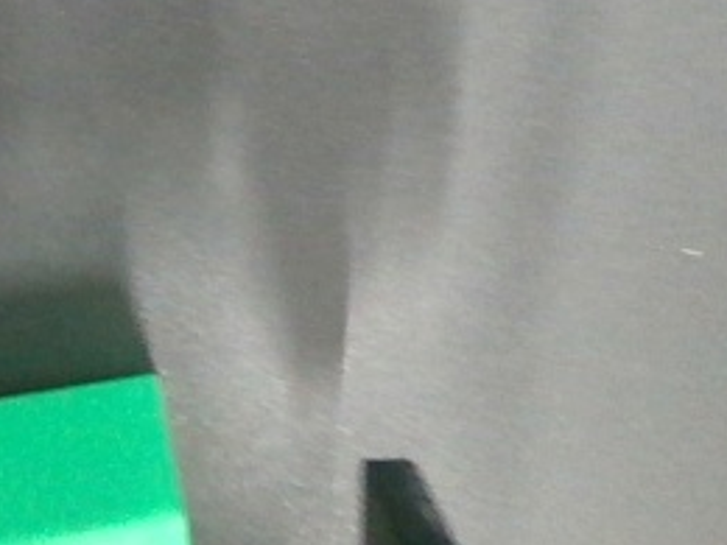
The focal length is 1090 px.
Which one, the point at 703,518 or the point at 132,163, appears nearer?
the point at 132,163

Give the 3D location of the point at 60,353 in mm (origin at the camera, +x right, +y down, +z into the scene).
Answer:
(-45, 12, 159)

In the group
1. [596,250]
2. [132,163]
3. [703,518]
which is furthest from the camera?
[703,518]

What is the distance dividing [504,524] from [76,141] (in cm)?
9.5

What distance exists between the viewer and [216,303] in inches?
6.35

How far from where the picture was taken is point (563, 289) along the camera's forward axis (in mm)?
174

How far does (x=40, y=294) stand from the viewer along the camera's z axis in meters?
0.154

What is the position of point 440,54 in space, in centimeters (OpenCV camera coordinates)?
(1.0, -3.1, 15.4)

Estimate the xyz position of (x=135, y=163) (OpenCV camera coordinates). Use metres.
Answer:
(-0.032, -0.015, 0.149)

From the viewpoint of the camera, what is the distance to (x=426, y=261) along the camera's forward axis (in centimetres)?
16.7

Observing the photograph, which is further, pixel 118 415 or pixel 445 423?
pixel 445 423

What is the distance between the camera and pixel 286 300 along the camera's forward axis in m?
0.164

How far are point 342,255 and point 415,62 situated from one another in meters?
0.030

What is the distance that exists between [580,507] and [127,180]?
9.4cm

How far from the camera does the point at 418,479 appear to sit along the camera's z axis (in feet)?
0.498

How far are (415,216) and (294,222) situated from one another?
18 mm

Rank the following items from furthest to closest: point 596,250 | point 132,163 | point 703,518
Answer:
point 703,518 → point 596,250 → point 132,163

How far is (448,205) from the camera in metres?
0.164

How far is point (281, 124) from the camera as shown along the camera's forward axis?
152 millimetres

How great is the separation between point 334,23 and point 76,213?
0.045 m

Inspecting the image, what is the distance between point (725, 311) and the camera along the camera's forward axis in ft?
0.597

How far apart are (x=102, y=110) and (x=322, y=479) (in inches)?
2.75

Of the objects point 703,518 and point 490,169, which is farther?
point 703,518
